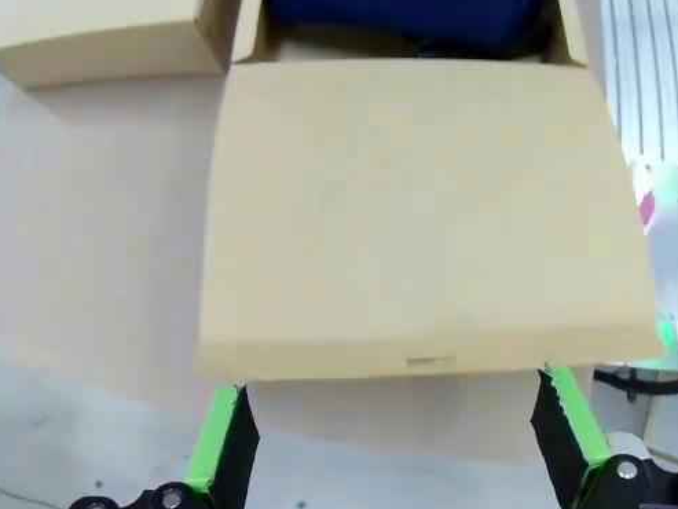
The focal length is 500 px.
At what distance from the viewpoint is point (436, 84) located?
0.294 m

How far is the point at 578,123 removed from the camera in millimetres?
275

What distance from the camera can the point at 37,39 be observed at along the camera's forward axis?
33.7cm

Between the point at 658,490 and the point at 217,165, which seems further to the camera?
the point at 217,165

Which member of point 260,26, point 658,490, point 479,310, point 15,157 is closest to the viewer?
point 658,490

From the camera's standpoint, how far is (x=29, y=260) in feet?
1.317

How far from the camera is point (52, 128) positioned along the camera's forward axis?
421 millimetres

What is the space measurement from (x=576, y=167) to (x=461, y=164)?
69mm

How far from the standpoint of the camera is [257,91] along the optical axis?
0.299m

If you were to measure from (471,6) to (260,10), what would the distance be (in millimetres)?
151

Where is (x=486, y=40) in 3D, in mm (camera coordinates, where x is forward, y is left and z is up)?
(341, -109, 162)

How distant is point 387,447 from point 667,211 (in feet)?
1.262

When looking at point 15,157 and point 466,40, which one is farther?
point 15,157

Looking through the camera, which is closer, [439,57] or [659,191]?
[439,57]

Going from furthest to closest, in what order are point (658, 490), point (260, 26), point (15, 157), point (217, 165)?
point (15, 157) > point (260, 26) > point (217, 165) > point (658, 490)

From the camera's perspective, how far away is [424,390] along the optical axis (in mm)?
370

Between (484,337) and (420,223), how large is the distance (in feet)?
0.225

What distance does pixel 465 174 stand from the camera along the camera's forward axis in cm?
26.6

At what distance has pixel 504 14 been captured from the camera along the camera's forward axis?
0.317 meters

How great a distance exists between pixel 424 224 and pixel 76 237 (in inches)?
12.27

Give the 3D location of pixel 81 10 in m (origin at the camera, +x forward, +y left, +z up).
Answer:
(0.337, 0.212, 0.199)

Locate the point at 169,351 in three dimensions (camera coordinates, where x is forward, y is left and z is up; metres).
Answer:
(0.378, 0.135, -0.076)

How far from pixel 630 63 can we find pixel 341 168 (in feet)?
1.592
